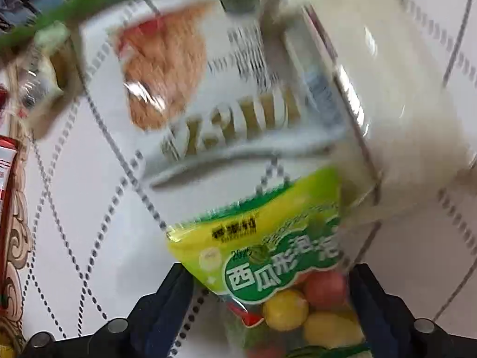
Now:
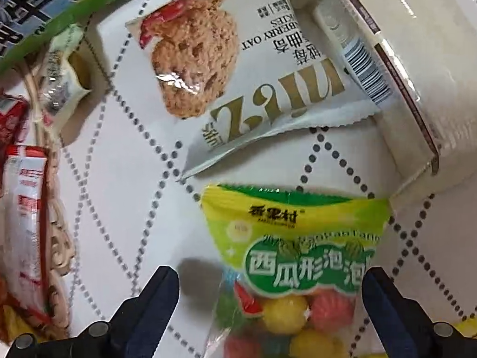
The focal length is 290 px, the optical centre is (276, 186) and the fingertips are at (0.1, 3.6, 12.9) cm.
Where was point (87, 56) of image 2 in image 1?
[68, 56]
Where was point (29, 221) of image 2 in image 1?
out of view
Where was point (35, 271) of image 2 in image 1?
out of view
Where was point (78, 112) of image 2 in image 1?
[51, 110]
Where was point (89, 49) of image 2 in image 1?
[71, 49]
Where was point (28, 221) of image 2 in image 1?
out of view
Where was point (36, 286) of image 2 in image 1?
out of view
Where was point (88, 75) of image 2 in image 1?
[66, 76]
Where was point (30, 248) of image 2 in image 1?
out of view
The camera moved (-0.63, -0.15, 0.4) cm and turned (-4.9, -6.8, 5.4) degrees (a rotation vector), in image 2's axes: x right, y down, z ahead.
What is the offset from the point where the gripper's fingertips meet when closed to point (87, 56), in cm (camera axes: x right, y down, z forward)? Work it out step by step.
Match in image 1: (68, 56)
Lens distortion: too large to triangulate
Depth by eye: about 13.7 cm
Right of the camera: about -11.6 cm
Down from the camera: about -8.0 cm
Offset = (right, down, depth) - fingertips = (-11.6, -8.0, 13.7) - (0.1, 3.6, 12.9) = (-11.7, -11.6, 0.8) cm
Would the fingertips close on that exact spot? no
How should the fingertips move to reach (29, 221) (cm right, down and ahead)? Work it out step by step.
Match in image 1: out of view, so can't triangulate
Depth by eye: about 15.4 cm
Right of the camera: about -18.2 cm
Down from the camera: about 2.5 cm
Offset = (right, down, depth) - fingertips = (-18.2, 2.5, 15.4) - (0.1, 3.6, 12.9) = (-18.3, -1.1, 2.5) cm
Would the fingertips close on that exact spot? no
